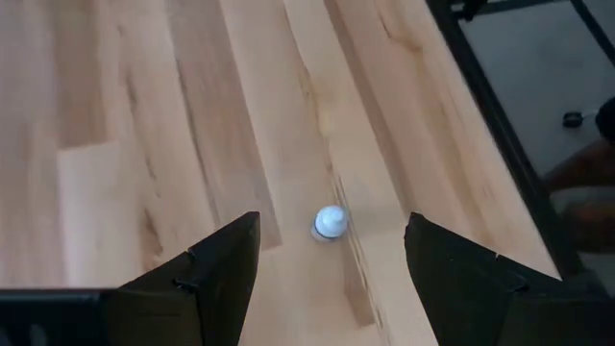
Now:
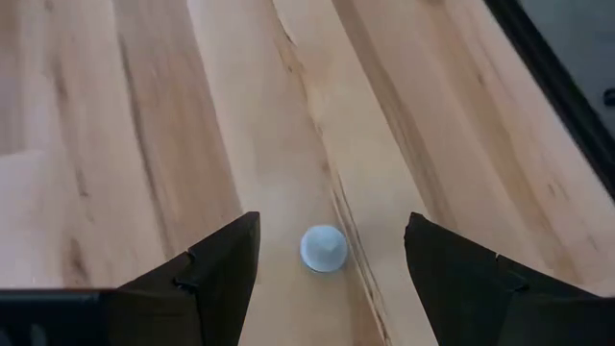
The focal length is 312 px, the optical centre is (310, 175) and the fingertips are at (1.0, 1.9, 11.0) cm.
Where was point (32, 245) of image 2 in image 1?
[115, 212]
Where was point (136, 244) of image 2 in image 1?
[193, 214]
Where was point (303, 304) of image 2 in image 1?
[311, 263]
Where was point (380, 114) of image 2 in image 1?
[370, 133]
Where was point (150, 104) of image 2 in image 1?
[201, 112]
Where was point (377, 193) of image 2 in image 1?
[365, 188]
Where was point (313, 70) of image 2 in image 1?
[324, 98]
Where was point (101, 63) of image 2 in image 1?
[163, 79]
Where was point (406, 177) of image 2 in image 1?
[386, 177]
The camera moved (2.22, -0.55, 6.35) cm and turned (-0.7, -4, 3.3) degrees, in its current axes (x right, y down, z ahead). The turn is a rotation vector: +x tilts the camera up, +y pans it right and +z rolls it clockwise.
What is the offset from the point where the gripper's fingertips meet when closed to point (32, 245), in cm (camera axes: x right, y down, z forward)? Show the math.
Same point in image 1: (115, 212)
Lens distortion: small
Without the rotation = (115, 212) rotated by (0.7, 4, -3.3) degrees = (147, 217)
Parallax in x = 147 - 32 = 115 px
Pixels from centre = 147 - 310 = -163 px
Depth = (focal length * move right - pixels from centre * move ahead) / parallax = (312 * 2.22 - (-163) * 6.35) / 115 = (692.64 - (-1035.05)) / 115 = 1727.69 / 115 = 15.0 cm
Right of the camera = (x - centre x) * depth / focal length = (32 - 310) * 15.0 / 312 = -13.4 cm
Down from the camera = (y - centre y) * depth / focal length = (245 - 175) * 15.0 / 312 = 3.4 cm
Offset = (right, down, depth) - fingertips = (-13.4, 3.4, 15.0) - (1.0, 1.9, 11.0) = (-14.4, 1.5, 4.0) cm
Is that point where the fingertips would close? no
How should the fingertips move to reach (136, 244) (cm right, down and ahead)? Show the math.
Same point in image 1: (193, 214)
Lens distortion: small
Without the rotation = (193, 214) rotated by (0.7, 4, -3.3) degrees = (220, 215)
Parallax in x = 220 - 136 = 84 px
Pixels from centre = 220 - 310 = -90 px
Depth = (focal length * move right - pixels from centre * move ahead) / parallax = (312 * 2.22 - (-90) * 6.35) / 84 = (692.64 - (-571.5)) / 84 = 1264.14 / 84 = 15.0 cm
Right of the camera = (x - centre x) * depth / focal length = (136 - 310) * 15.0 / 312 = -8.4 cm
Down from the camera = (y - centre y) * depth / focal length = (244 - 175) * 15.0 / 312 = 3.3 cm
Offset = (right, down, depth) - fingertips = (-8.4, 3.3, 15.0) - (1.0, 1.9, 11.0) = (-9.4, 1.4, 4.0) cm
Is that point where the fingertips would close? no
